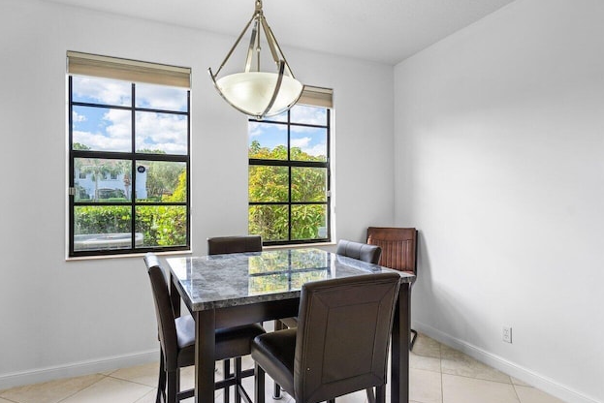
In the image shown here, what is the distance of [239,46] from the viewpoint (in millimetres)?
3221

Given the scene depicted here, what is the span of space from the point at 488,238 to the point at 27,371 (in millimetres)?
3448

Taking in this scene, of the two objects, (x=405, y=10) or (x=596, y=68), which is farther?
(x=405, y=10)

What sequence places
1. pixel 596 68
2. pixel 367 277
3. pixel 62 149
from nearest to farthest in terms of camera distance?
pixel 367 277
pixel 596 68
pixel 62 149

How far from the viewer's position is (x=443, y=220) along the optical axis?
331cm

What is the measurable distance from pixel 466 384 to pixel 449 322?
726 mm

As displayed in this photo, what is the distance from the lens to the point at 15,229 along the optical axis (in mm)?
2507

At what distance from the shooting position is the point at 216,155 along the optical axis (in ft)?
10.2

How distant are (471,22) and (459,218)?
157cm

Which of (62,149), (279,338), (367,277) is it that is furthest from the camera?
(62,149)

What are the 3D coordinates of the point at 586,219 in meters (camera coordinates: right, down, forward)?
(1.71, 0.11, 2.26)

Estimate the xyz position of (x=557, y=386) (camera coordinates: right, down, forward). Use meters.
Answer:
(1.64, 1.18, 2.40)

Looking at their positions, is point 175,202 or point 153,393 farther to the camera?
point 175,202

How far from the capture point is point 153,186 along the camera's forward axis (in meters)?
2.99

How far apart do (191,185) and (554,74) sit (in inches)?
106

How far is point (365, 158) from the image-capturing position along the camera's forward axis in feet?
12.4

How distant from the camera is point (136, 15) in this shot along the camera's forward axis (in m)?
2.81

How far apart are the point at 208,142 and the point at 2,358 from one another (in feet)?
6.78

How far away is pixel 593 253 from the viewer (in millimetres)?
2218

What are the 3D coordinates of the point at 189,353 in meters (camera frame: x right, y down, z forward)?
(-0.53, 0.71, 1.74)

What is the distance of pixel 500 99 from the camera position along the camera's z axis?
2.78 meters

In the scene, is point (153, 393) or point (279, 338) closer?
point (279, 338)

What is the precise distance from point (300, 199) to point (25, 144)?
7.13 ft
